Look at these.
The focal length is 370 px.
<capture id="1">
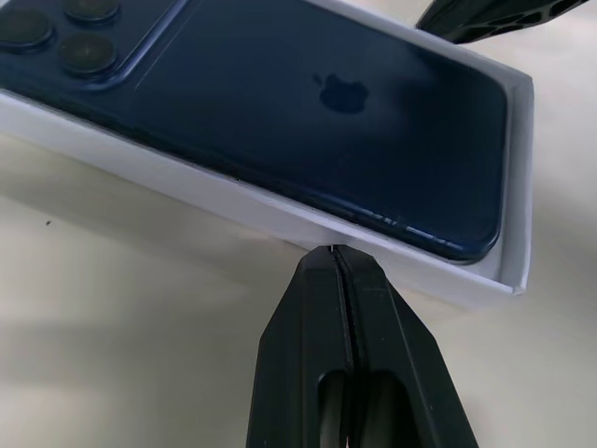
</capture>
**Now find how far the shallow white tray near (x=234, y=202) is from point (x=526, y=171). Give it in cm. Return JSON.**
{"answer_cm": 9.2}

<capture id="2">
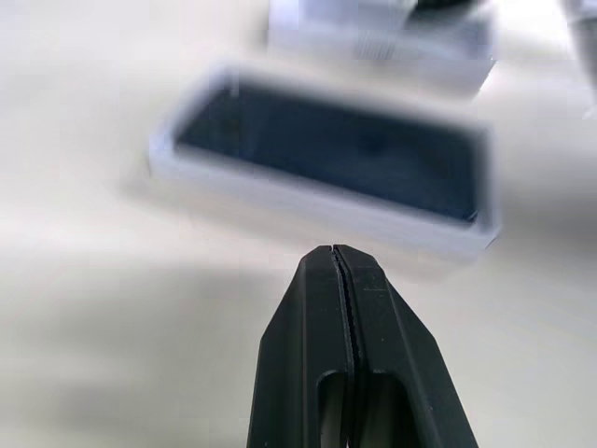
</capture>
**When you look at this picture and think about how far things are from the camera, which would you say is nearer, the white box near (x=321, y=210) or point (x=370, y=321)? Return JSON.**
{"answer": "point (x=370, y=321)"}

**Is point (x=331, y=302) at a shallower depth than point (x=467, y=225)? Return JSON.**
{"answer": true}

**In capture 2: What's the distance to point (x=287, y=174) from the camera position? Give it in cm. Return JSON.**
{"answer_cm": 14.5}

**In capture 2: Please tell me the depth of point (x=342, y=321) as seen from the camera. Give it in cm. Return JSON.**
{"answer_cm": 6.5}

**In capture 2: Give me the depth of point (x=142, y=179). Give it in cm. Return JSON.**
{"answer_cm": 15.2}

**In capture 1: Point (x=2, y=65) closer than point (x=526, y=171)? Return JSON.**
{"answer": true}

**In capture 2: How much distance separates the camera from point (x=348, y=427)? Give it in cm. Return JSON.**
{"answer_cm": 6.2}

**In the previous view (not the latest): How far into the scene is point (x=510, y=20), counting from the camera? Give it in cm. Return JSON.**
{"answer_cm": 12.6}

